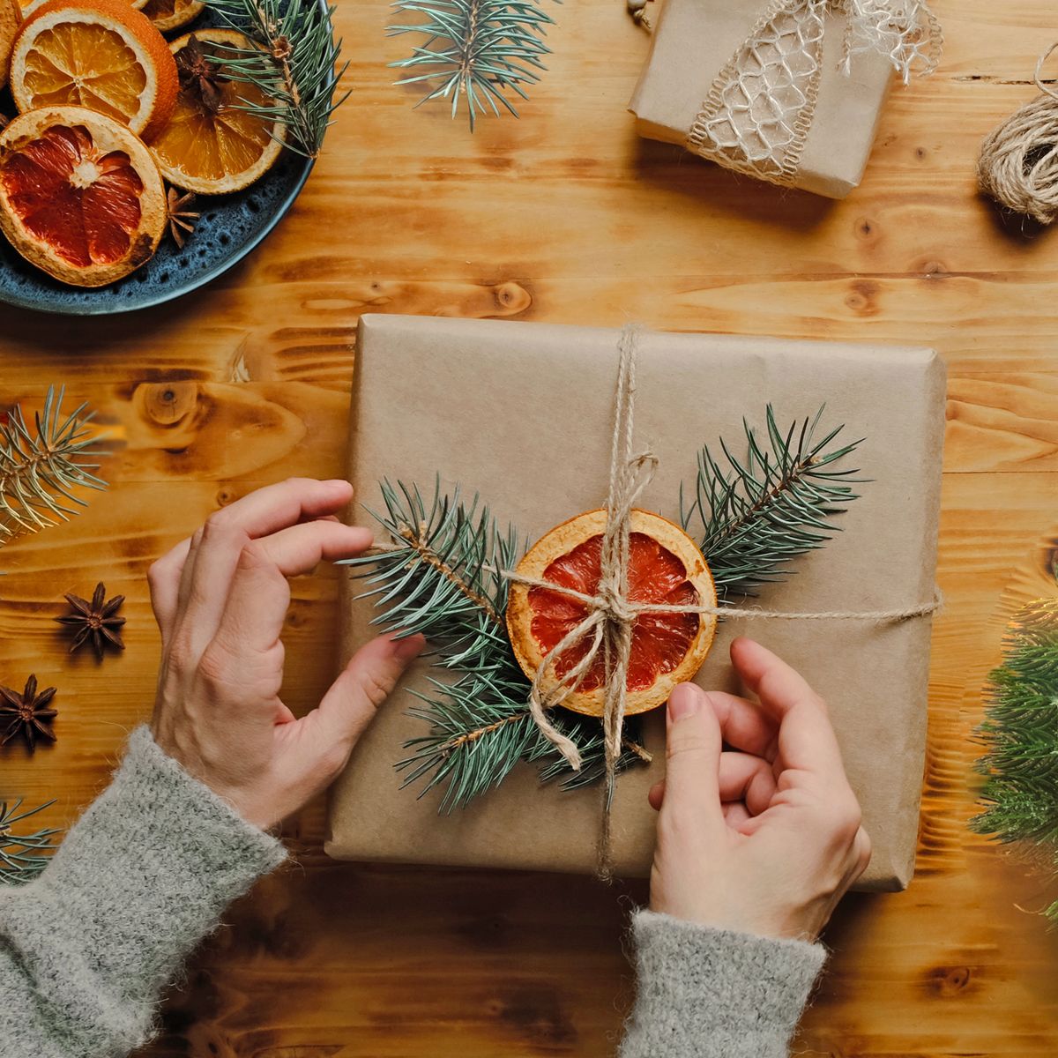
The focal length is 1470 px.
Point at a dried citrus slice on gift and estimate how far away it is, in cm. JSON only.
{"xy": [646, 584], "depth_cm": 61.3}
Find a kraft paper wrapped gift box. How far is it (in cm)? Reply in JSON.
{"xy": [560, 472], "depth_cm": 65.0}
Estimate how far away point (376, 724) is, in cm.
65.6
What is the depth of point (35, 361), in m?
0.73
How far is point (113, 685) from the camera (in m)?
0.73
